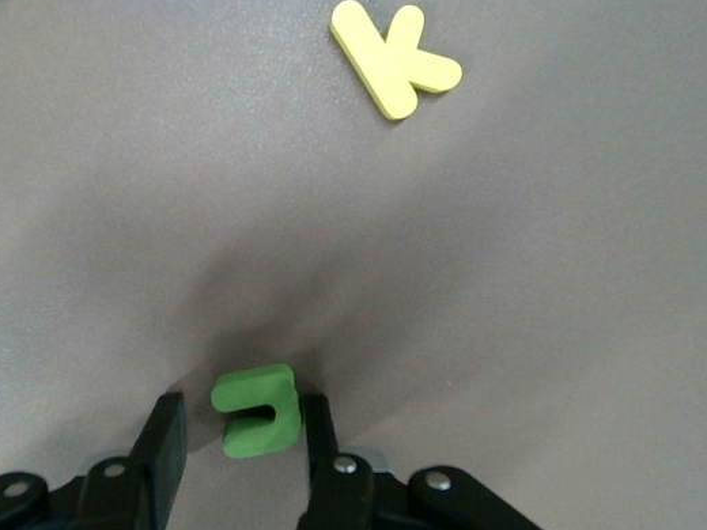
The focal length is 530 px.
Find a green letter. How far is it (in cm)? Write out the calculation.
Position in the image: (259, 413)
Edge pixels: (248, 370), (267, 453)
Span in the image = √((267 - 248)² + (453 - 370)²) = 85 px
True span ≈ 2.4 cm
Distance = focal length · true span / span in the image = 530 · 2.4 / 85 = 15.0 cm
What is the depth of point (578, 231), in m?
0.148
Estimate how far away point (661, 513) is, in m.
0.160
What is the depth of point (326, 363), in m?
0.154
